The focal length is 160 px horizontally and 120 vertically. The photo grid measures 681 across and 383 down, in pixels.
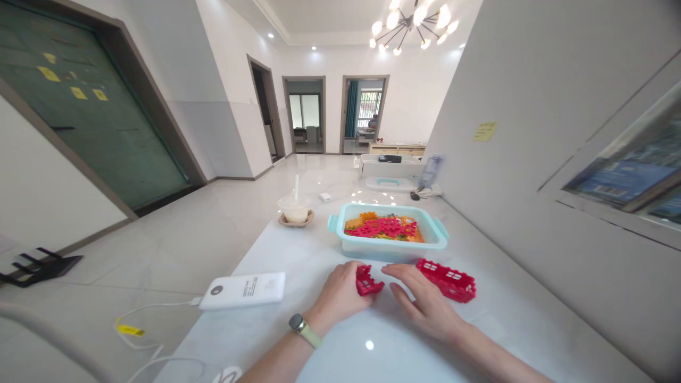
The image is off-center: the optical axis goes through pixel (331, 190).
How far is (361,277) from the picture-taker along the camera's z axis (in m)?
0.379

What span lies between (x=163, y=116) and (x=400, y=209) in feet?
9.087

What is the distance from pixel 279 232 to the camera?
0.532m

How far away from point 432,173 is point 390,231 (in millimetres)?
572

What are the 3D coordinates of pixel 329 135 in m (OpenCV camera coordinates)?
(-0.053, -1.751, 3.938)

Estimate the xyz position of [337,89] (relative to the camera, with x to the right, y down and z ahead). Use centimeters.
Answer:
(11.8, -266.1, 326.3)

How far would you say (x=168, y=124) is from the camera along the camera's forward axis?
6.260 ft

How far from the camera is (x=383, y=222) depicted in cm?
45.0

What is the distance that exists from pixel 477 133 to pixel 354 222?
59.6cm

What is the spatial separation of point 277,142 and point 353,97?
4.273 meters

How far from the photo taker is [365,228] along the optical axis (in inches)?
17.52

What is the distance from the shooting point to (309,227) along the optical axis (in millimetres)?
561

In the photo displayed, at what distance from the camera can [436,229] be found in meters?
0.392

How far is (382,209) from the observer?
0.528 meters

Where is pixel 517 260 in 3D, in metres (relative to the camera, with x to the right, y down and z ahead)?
(0.482, 0.240, 0.425)

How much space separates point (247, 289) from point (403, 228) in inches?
15.49

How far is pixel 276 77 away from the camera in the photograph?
2934 mm
